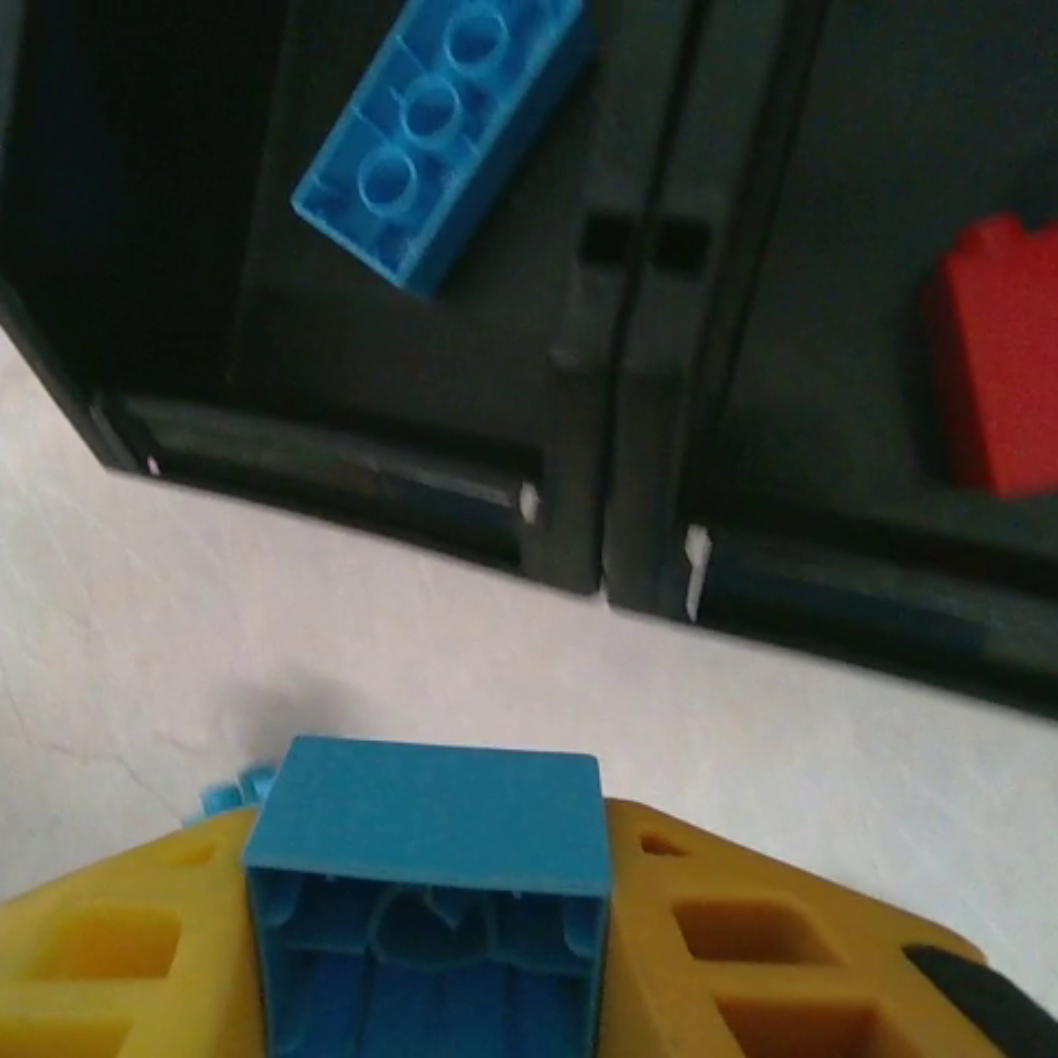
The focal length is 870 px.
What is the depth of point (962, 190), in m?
0.16
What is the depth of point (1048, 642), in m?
0.13
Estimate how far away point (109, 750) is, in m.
0.25
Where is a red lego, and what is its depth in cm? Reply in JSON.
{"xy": [1028, 307], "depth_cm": 13.3}
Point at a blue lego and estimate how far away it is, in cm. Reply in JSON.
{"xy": [463, 82], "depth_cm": 17.7}
